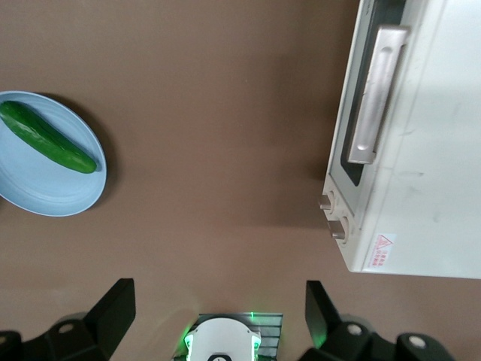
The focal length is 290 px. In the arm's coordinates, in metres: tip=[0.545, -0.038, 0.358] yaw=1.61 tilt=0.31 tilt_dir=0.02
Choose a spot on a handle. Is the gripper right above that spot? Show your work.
Handle: at (391, 37)
Spot straight below the gripper: (238, 119)
Error right in the image ≈ 0.146 m
Error up in the image ≈ 0.117 m
Image right, in the arm's axes = (cos(yaw), sin(yaw)) = (cos(1.61), sin(1.61)) = (-0.039, 0.999)
Image up, in the arm's axes = (-sin(yaw), cos(yaw)) = (-0.999, -0.039)
Move = error right * image right + error up * image up = 0.146 * (-0.039, 0.999) + 0.117 * (-0.999, -0.039) = (-0.123, 0.141) m
New position = tip + move = (0.545, -0.038) + (-0.123, 0.141) = (0.422, 0.103) m
Distance to move = sqrt((-0.123)^2 + 0.141^2) = 0.187 m
Lined up (within 0.02 m)? 0.187 >= 0.02, so no
